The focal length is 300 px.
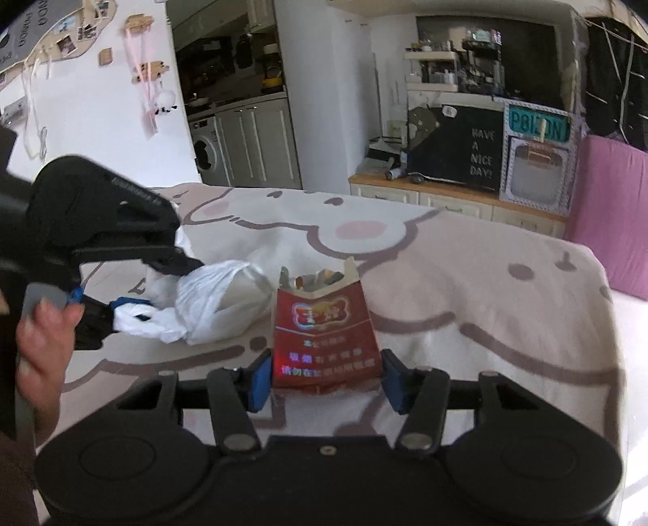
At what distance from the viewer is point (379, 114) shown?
2021mm

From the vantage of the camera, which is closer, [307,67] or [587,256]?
[587,256]

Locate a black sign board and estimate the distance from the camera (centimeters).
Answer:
(457,150), 155.7 centimeters

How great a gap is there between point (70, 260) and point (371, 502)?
6.63 inches

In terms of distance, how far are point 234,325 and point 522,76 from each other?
212.9cm

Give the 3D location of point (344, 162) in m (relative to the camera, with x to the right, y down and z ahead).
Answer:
(0.094, -0.828, 1.965)

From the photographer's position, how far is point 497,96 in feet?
3.957

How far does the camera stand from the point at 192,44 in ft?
6.728

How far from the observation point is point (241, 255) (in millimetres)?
293

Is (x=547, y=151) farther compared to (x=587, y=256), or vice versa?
(x=547, y=151)

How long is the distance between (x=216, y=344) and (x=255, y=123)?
2454 mm

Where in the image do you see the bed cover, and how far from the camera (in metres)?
(485,291), 0.206 metres

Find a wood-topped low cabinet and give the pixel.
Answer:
[453, 188]

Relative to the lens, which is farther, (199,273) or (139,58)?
(139,58)

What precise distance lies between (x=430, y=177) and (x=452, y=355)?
1835 millimetres

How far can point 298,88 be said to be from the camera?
1786 mm

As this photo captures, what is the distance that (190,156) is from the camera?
1.089 meters

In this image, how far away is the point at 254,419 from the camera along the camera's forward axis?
5.87 inches

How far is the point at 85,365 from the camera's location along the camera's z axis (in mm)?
187

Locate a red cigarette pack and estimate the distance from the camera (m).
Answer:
(324,332), 0.137 m

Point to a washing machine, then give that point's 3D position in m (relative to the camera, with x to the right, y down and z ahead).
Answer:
(206, 150), at (-1.231, -1.316, 2.627)

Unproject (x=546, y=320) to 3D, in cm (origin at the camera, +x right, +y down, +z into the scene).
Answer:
(15.3, 2.7, 17.2)
